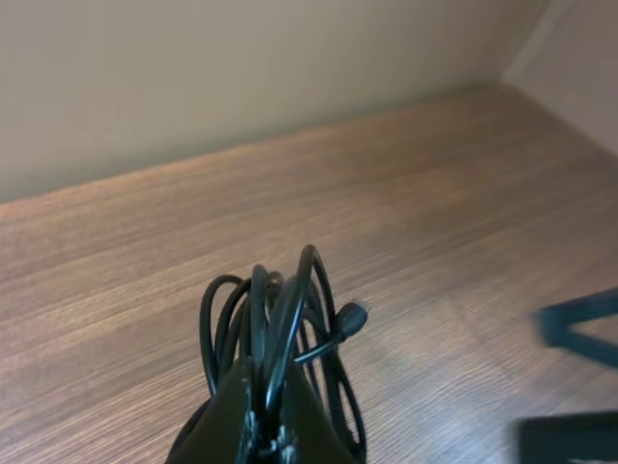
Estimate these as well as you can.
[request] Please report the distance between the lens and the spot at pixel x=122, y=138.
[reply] 436 millimeters
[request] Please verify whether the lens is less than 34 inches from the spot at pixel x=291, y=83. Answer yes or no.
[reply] Yes
